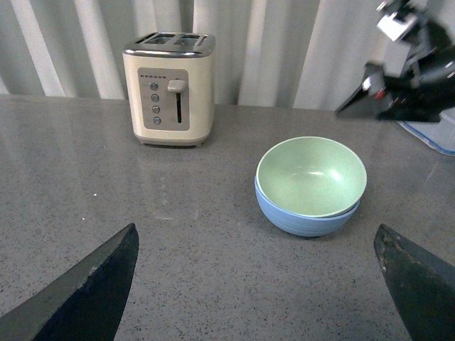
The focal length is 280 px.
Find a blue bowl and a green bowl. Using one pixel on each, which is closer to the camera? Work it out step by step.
Blue bowl: at (296, 224), depth ≈ 33.1 cm
Green bowl: at (310, 175), depth ≈ 41.6 cm
Comparison: 33.1 < 41.6
Closer to the camera: blue bowl
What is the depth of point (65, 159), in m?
0.506
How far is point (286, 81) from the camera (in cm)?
75.8
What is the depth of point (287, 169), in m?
0.412
